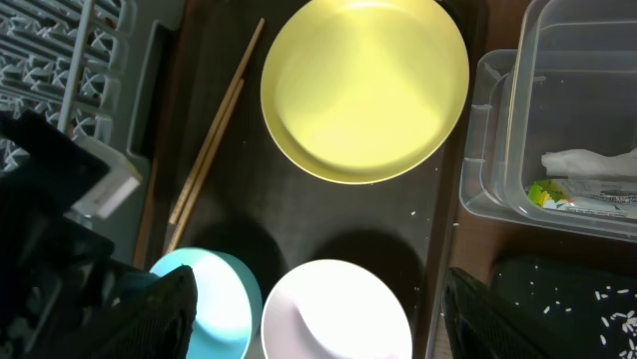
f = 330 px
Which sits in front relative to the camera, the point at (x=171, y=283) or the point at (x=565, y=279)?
The point at (x=171, y=283).

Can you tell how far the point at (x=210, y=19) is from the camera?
Depth: 362 mm.

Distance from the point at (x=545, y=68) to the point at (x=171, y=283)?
310 mm or so.

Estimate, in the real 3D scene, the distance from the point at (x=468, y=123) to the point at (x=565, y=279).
That's roughly 142 mm.

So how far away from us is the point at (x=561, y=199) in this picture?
Depth: 219 mm.

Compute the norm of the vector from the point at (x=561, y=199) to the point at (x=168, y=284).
245 mm

